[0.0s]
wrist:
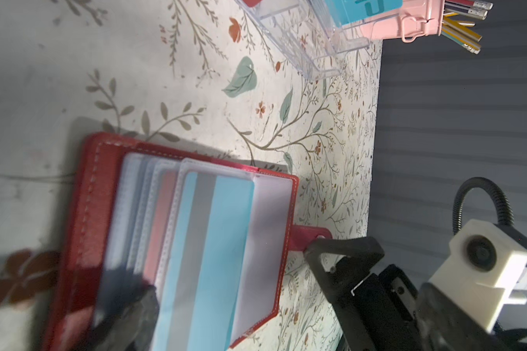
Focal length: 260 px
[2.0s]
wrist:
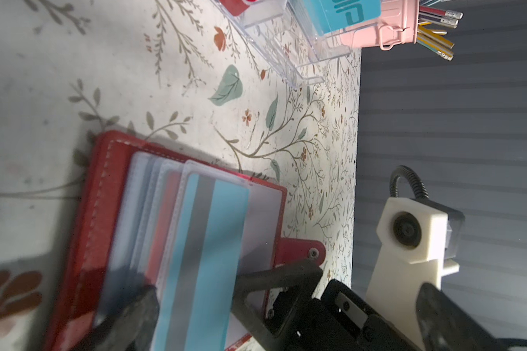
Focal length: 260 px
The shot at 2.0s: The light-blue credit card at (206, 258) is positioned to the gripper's left.
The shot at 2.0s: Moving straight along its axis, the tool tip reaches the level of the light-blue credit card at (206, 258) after three centimetres.
